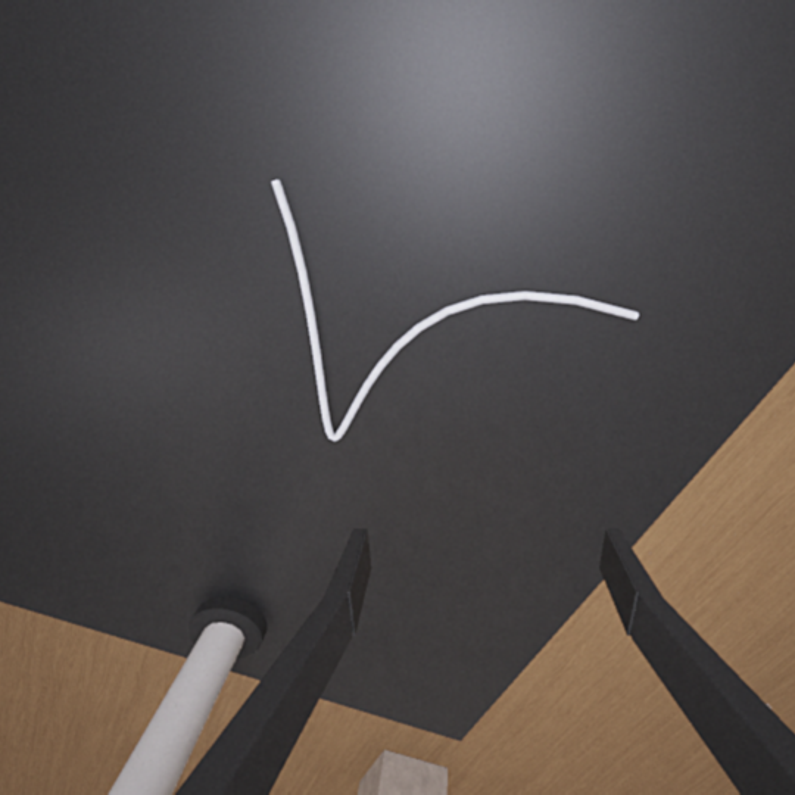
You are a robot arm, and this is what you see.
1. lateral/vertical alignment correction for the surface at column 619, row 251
Right 13 centimeters and up 7 centimeters
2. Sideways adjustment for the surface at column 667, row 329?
Right 18 centimeters
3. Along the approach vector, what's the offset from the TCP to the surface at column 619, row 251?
Approx. 27 centimeters
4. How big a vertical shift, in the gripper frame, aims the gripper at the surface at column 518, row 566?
Down 28 centimeters
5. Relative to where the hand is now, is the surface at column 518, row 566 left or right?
Right
